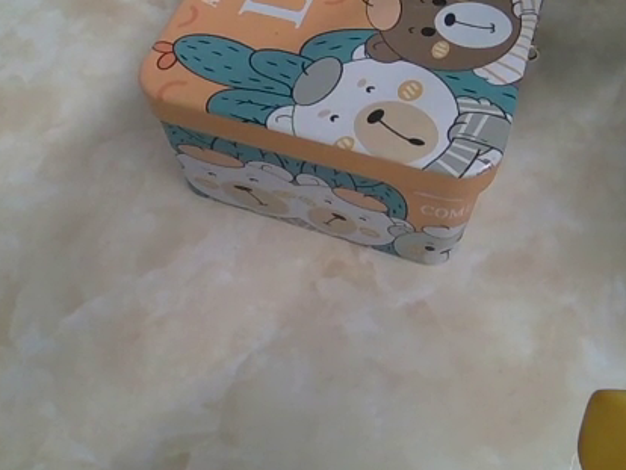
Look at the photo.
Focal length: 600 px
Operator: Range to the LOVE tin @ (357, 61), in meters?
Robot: About 0.205 meters.
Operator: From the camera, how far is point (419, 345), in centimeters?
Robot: 23.4 centimeters.
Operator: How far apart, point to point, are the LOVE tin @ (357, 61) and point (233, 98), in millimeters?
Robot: About 45 millimeters.
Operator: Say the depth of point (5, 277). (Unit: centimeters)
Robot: 25.4 centimeters, roughly.
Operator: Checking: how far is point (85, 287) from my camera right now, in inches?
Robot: The depth is 9.9 inches.
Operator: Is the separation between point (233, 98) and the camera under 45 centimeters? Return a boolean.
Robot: true
